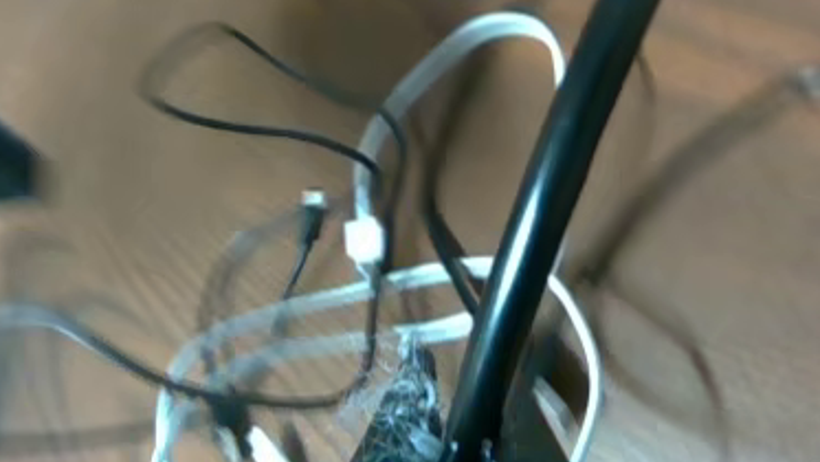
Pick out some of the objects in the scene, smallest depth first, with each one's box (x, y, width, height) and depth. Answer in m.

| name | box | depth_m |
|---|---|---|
| white cable | [354, 11, 211, 209] | 0.299 |
| thin black cable | [42, 308, 301, 103] | 0.403 |

